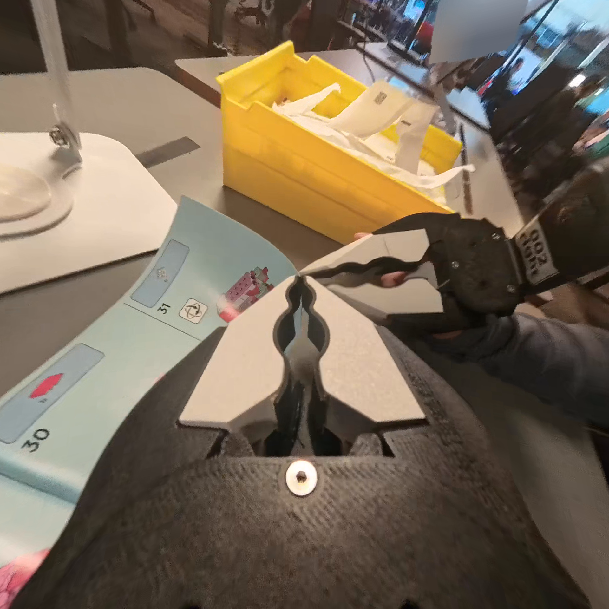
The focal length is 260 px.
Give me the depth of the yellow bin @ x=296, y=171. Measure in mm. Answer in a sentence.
The camera sees the yellow bin @ x=296, y=171 at a depth of 258mm.
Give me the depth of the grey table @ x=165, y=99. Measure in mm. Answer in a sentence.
The camera sees the grey table @ x=165, y=99 at a depth of 359mm.
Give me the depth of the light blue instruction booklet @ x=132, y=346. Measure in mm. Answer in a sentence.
The camera sees the light blue instruction booklet @ x=132, y=346 at a depth of 166mm.
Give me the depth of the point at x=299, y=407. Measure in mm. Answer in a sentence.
The camera sees the point at x=299, y=407 at a depth of 187mm.
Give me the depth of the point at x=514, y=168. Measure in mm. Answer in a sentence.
The camera sees the point at x=514, y=168 at a depth of 3784mm.
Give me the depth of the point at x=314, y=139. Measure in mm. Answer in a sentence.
The camera sees the point at x=314, y=139 at a depth of 227mm.
